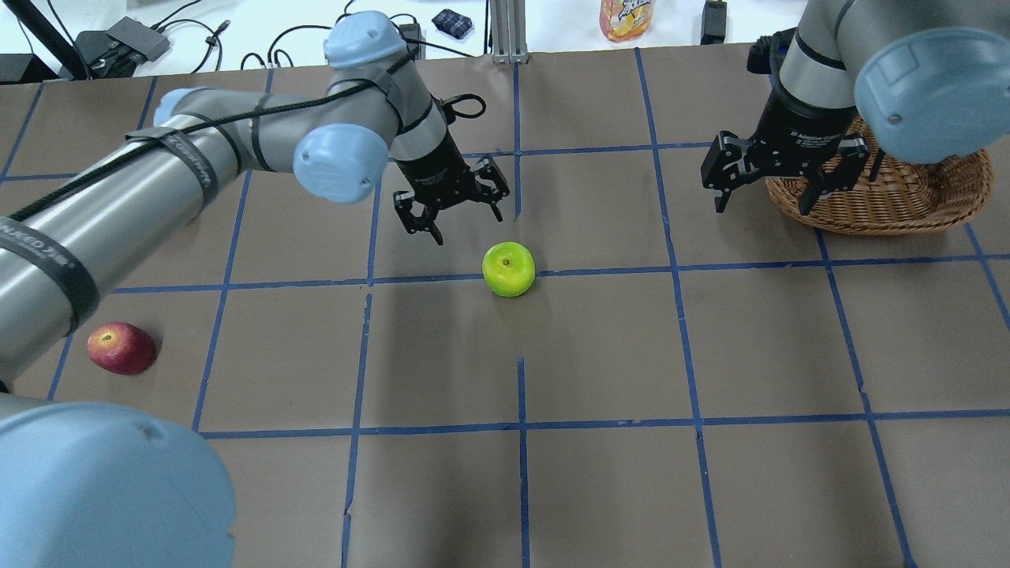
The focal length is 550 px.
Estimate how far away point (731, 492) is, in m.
0.737
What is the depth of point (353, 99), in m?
0.509
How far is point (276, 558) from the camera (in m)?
0.733
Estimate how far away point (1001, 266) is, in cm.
84.5
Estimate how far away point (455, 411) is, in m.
0.799
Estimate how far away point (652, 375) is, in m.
0.805
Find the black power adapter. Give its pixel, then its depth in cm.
(714, 13), 117.4 cm
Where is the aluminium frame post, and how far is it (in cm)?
(508, 29), 99.5 cm
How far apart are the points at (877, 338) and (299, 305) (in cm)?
88.1
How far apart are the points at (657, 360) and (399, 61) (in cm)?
54.0
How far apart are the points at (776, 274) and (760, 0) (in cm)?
71.6
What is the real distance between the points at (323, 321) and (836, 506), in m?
0.774
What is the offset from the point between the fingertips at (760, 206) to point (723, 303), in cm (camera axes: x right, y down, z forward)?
4.4, 11.8, 21.8
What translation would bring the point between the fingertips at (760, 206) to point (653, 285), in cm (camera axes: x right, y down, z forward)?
-5.8, 9.0, 23.8
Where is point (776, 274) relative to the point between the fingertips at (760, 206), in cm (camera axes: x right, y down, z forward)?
13.2, 7.4, 23.4
